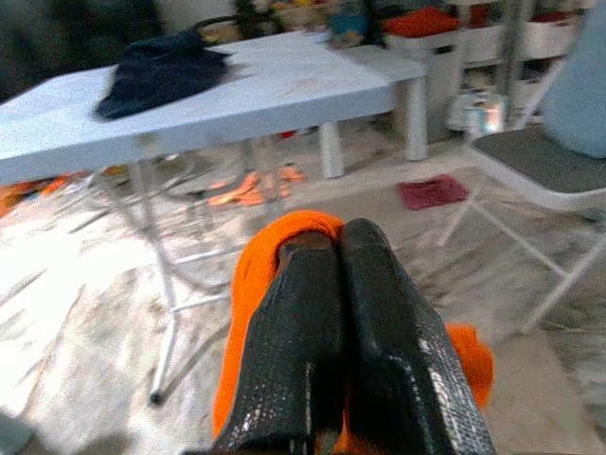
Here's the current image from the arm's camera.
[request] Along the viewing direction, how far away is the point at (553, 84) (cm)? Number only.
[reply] 106.0
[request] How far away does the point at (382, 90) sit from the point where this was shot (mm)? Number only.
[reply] 583
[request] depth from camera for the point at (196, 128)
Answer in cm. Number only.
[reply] 55.5
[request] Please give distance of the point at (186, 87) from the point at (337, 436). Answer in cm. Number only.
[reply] 68.8
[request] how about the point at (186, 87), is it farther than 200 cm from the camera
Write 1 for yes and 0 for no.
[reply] 0
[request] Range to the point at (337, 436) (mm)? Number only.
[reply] 64
